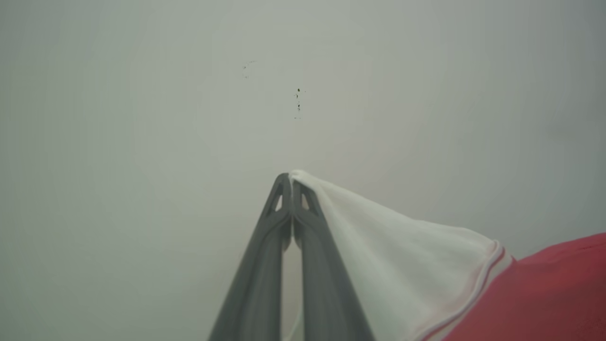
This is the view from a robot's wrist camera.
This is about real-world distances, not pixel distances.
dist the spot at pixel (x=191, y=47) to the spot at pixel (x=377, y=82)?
368 mm.
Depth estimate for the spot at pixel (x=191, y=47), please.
433 mm.
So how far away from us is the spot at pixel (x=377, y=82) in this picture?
477 mm.
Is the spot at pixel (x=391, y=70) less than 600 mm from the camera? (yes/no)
Yes.
